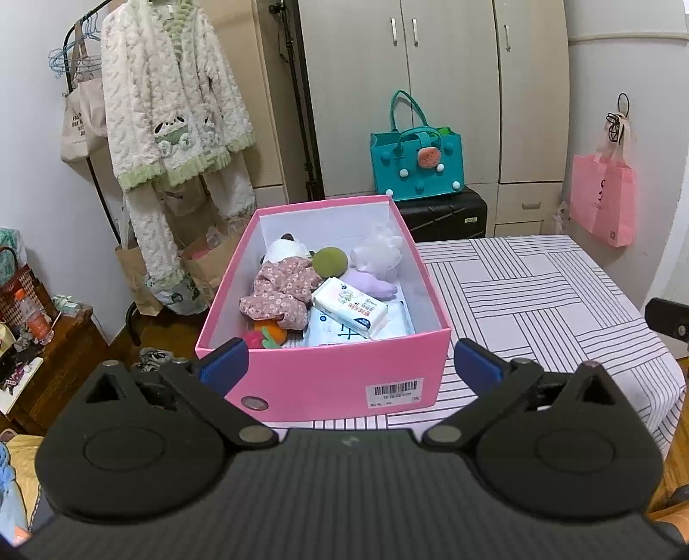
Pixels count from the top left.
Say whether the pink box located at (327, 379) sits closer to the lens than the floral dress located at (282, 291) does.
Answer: Yes
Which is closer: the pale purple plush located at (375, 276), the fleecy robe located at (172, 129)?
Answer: pale purple plush
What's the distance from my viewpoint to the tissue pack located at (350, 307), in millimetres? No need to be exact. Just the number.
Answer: 367
